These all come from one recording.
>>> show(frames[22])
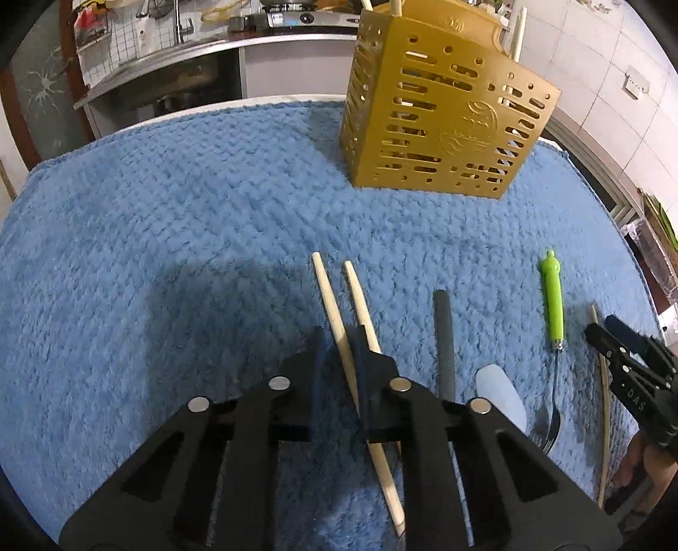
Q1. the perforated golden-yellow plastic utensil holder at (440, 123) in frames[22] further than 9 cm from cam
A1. yes

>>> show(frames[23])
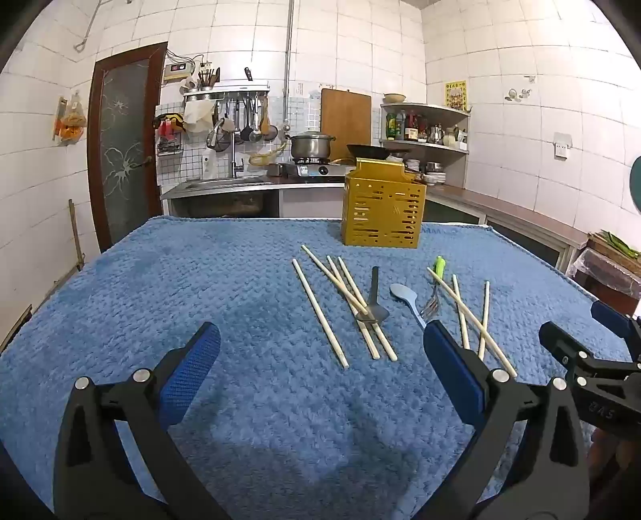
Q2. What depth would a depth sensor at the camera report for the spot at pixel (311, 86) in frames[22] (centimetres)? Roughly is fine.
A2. approx. 87 cm

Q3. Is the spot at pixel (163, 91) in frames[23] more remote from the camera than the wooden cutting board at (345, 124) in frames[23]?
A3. no

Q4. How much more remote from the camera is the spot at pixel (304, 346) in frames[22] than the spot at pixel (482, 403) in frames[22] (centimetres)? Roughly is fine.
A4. approx. 6 cm

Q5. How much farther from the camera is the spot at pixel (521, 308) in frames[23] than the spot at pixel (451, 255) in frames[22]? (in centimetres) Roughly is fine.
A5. 11 cm

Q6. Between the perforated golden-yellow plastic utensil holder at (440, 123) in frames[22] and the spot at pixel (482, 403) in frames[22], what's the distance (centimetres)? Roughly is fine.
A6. approx. 16 cm

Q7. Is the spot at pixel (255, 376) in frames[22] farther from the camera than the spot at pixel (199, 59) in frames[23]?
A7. no

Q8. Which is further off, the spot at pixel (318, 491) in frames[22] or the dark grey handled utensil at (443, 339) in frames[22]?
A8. the dark grey handled utensil at (443, 339) in frames[22]

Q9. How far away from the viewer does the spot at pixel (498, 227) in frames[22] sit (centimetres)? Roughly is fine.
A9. approx. 19 cm

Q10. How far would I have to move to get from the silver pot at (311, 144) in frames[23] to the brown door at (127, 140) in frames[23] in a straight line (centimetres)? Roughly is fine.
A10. approx. 136 cm

